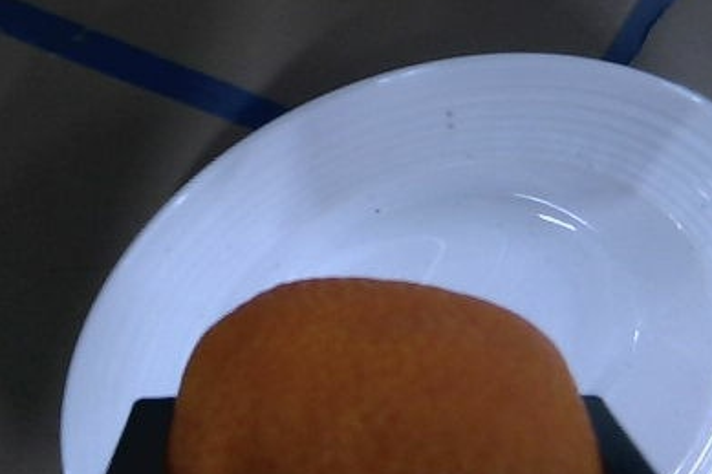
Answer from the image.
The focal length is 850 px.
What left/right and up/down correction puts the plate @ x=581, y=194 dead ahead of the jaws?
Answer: 6.7 cm right and 3.2 cm up should do it.
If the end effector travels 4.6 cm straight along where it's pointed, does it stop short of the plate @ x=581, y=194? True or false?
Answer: True
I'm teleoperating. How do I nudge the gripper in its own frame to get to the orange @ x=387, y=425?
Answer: Move 0.2 cm right, 1.5 cm up and 2.6 cm back.
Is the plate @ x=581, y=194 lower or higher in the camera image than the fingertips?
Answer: The plate @ x=581, y=194 is higher in the camera image.
